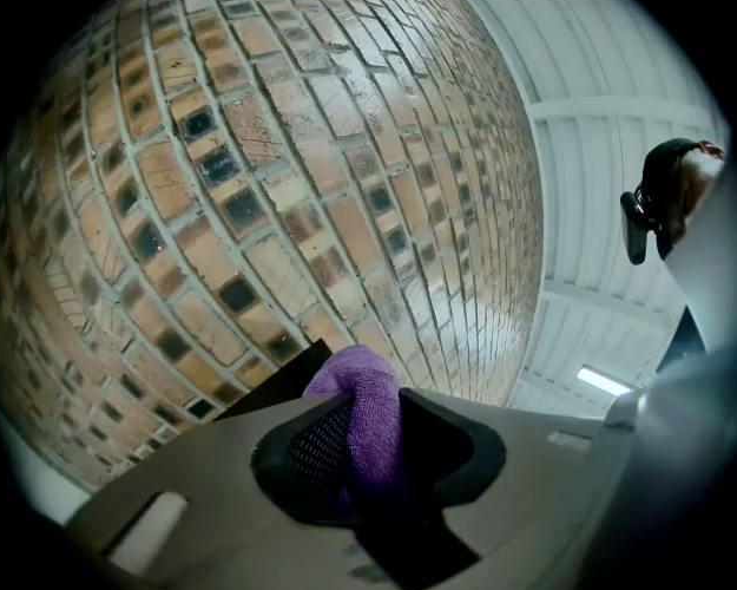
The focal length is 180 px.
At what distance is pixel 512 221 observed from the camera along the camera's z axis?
21.06 inches

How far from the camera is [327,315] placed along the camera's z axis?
0.269 meters

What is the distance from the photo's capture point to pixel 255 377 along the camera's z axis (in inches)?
9.14

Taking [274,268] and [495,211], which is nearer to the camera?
[274,268]

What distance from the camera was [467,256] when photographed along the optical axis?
0.419 meters

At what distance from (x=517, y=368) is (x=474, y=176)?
2055mm

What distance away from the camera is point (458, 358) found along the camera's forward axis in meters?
0.545

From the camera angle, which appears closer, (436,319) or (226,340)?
(226,340)

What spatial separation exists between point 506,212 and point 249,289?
750 mm

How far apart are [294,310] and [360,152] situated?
0.252 m

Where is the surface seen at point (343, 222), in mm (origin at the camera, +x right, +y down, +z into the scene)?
(-35, -104, 243)

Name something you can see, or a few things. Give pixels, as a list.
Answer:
- cloth [363,398]

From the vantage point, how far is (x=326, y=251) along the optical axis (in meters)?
0.242

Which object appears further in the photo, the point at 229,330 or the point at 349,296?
the point at 349,296

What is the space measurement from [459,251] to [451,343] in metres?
0.267

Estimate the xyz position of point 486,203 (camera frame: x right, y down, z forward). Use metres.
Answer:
(0.332, -0.259, 0.415)

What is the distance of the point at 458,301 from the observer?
44.5cm

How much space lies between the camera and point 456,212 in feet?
1.173
